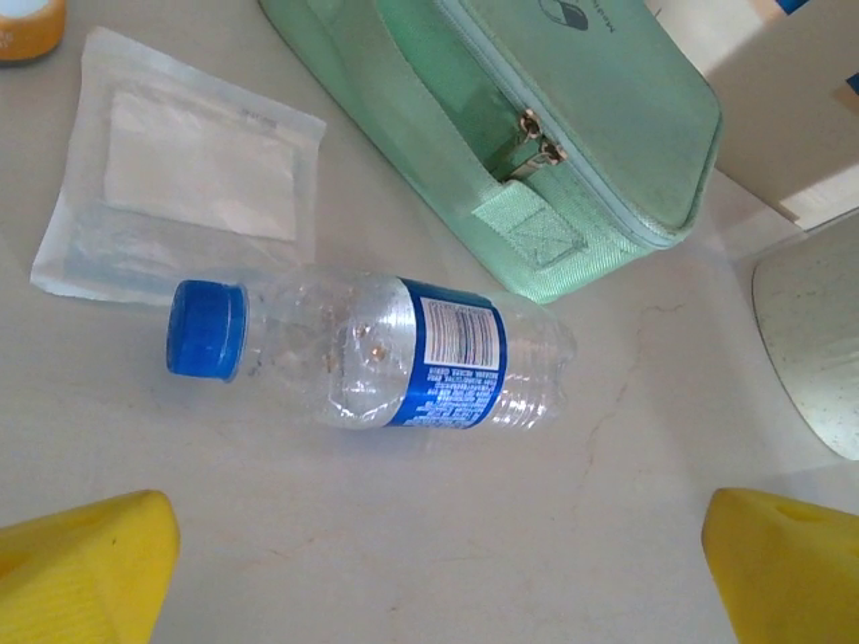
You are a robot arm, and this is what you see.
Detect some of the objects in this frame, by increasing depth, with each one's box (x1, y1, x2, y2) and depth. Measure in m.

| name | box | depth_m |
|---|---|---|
| clear plastic bottle | [166, 266, 574, 429] | 0.167 |
| white gauze packet | [31, 28, 325, 305] | 0.209 |
| green zippered case | [260, 0, 721, 303] | 0.229 |
| white cylindrical container | [753, 215, 859, 460] | 0.469 |
| white box | [647, 0, 859, 229] | 0.529 |

